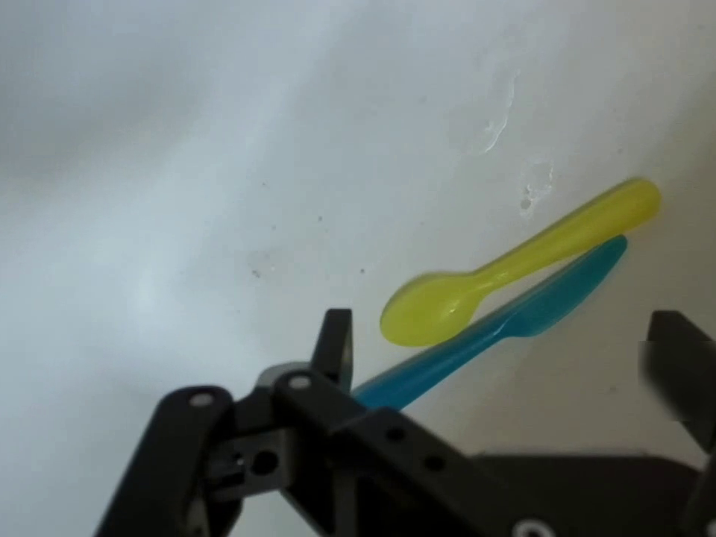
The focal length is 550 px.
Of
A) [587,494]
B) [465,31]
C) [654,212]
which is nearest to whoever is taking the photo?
[587,494]

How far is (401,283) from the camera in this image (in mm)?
279

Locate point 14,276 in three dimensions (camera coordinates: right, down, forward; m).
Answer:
(-0.157, 0.004, 0.262)

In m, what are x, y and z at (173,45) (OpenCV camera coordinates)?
(-0.077, -0.093, 0.234)

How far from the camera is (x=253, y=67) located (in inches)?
9.44

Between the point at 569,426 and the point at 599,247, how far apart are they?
11.0 cm

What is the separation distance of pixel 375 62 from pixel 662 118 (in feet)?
0.477

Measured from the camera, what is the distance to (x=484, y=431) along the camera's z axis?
0.312 meters

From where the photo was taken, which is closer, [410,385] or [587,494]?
[587,494]

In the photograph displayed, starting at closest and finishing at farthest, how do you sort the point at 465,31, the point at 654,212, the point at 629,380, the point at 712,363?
the point at 712,363 < the point at 465,31 < the point at 654,212 < the point at 629,380

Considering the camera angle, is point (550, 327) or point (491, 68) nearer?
point (491, 68)

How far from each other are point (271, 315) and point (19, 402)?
0.432 ft

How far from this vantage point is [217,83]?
0.789ft

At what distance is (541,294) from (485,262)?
0.036 metres

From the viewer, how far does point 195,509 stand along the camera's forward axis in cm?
8.4

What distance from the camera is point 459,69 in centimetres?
24.8

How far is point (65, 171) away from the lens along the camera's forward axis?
0.813ft

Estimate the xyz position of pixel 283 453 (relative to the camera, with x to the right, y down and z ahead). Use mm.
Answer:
(-16, 39, 116)

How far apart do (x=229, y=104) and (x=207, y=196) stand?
1.69 inches

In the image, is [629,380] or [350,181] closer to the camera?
[350,181]

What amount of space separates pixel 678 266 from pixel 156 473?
0.952 ft

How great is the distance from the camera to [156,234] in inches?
10.25

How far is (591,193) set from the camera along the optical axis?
0.892ft
